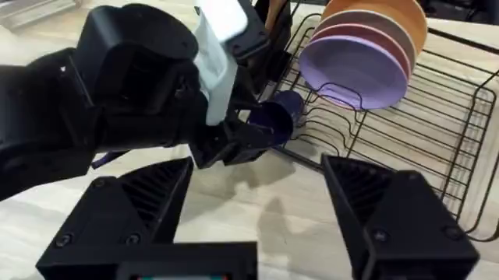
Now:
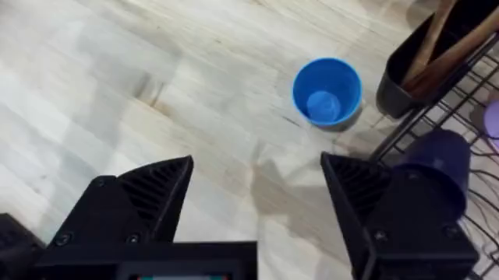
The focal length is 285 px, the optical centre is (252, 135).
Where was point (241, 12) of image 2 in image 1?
hidden
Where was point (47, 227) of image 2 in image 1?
out of view
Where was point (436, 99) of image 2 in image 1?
[279, 78]
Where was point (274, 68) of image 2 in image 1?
hidden
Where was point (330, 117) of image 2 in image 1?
hidden
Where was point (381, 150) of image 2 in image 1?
hidden
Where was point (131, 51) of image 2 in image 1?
hidden
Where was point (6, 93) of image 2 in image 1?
out of view
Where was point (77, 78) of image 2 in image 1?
hidden
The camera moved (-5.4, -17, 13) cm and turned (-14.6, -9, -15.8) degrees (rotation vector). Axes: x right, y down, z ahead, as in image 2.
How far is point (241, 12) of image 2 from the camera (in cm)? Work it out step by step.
In image 1: hidden, so can't triangulate
Estimated depth ≈ 45.8 cm
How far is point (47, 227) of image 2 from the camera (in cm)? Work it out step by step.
In image 1: out of view, so can't triangulate
Estimated depth ≈ 48.6 cm
